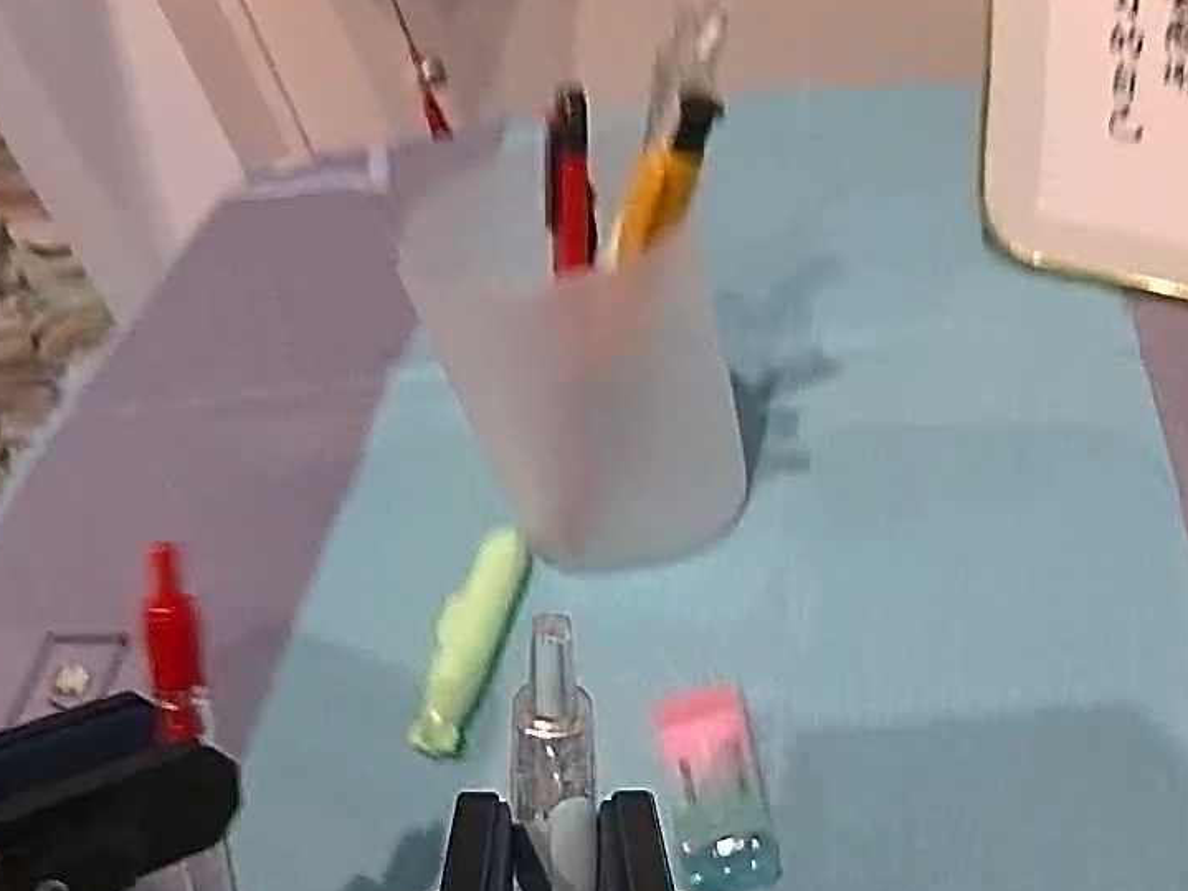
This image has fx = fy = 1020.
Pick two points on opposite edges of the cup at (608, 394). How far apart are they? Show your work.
Actual size ≈ 11.5 cm
Edge pixels: (500, 152), (680, 553)
Apparent size = √((680 − 500)² + (553 − 152)²) = 440 px
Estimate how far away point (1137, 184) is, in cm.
27.1
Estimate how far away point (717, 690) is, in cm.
23.5
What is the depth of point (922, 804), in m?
0.210
